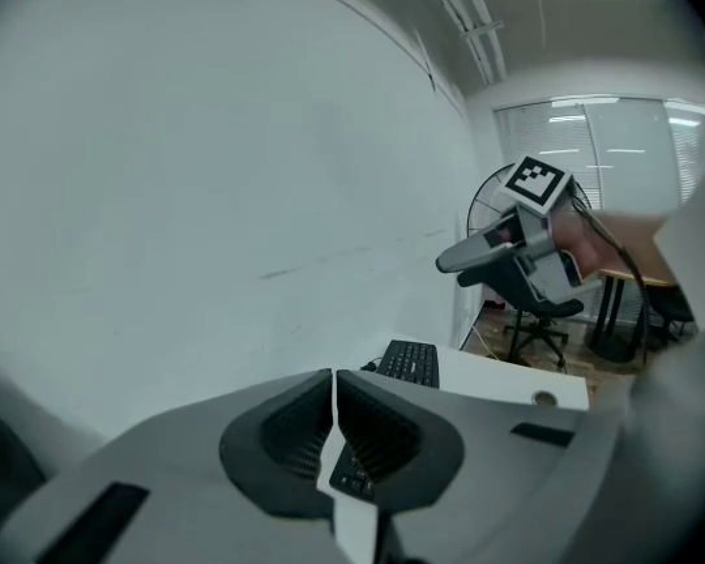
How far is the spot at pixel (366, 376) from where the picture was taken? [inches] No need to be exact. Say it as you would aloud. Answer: four inches
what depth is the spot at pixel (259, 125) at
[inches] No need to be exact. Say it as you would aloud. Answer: eleven inches
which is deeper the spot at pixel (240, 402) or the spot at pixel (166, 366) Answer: the spot at pixel (166, 366)
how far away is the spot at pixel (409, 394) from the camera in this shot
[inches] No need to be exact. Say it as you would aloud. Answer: three inches
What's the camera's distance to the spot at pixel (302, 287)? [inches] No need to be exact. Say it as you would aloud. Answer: fifteen inches
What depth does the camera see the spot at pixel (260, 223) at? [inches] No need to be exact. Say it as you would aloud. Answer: twelve inches
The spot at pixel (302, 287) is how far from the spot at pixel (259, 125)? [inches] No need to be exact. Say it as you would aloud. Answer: thirteen inches
